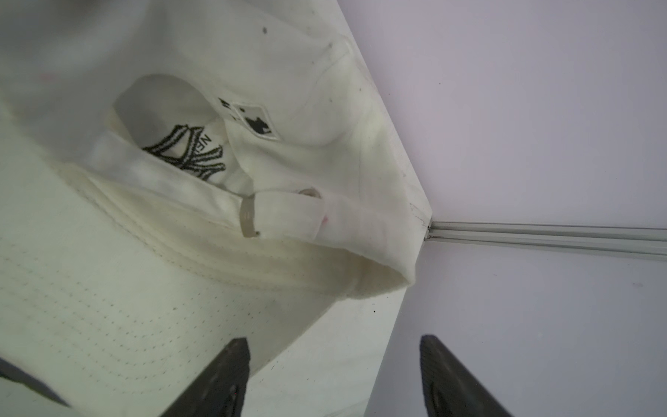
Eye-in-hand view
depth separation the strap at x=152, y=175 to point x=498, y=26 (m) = 0.178
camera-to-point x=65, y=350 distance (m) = 0.118
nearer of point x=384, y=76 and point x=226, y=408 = point x=226, y=408
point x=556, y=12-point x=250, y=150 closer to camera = point x=250, y=150
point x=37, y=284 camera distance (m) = 0.111
